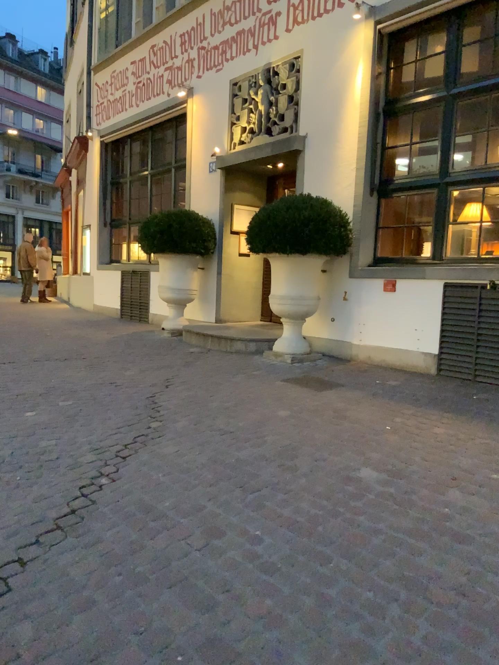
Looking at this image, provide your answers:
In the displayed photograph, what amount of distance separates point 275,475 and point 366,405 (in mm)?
1409

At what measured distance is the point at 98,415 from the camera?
3980 millimetres

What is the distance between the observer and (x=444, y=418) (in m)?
3.77

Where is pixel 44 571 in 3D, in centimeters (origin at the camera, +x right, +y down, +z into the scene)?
(-79, 96, 214)

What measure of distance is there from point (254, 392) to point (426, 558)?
2.51m

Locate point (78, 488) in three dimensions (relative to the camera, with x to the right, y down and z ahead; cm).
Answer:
(-87, 84, 283)

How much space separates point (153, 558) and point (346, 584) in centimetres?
76

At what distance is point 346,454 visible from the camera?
3.18 metres

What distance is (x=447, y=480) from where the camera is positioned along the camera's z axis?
9.16ft

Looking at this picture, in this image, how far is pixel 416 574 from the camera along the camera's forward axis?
203 cm

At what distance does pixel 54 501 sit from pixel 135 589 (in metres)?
0.87

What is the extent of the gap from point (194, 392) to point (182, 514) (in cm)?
203

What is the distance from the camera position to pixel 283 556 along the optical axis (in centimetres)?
217

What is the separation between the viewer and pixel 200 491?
109 inches

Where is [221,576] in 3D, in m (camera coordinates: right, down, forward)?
(-0.10, 0.94, 2.06)

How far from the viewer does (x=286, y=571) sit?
207 centimetres

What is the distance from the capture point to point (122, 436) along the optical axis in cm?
357
